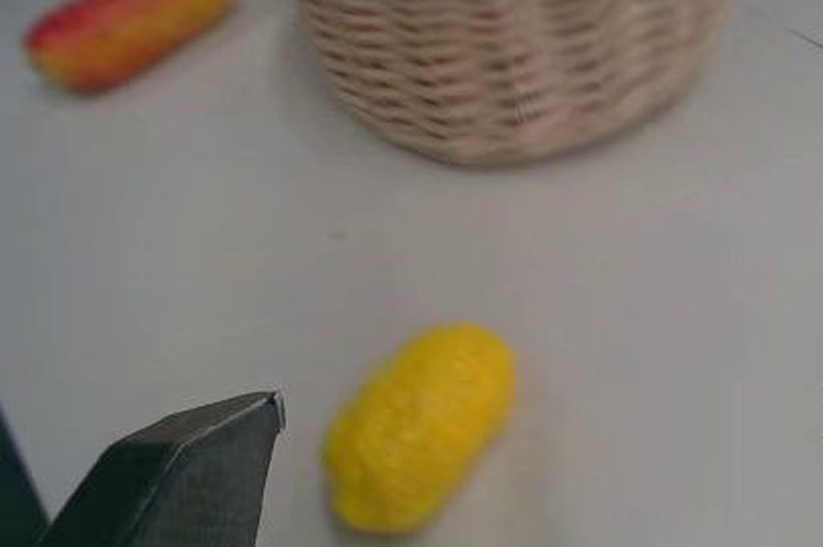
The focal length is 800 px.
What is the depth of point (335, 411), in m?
0.29
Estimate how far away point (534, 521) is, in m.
0.26
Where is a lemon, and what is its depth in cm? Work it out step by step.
Location: (415, 421)
Edge pixels: (342, 522), (491, 332)
Apparent size = sqrt((491 - 342)**2 + (522 - 332)**2) = 241 px
True size ~ 7.7 cm
Depth = focal length * true size / apparent size = 800 * 7.7 / 241 = 25.6 cm
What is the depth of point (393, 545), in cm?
25.7
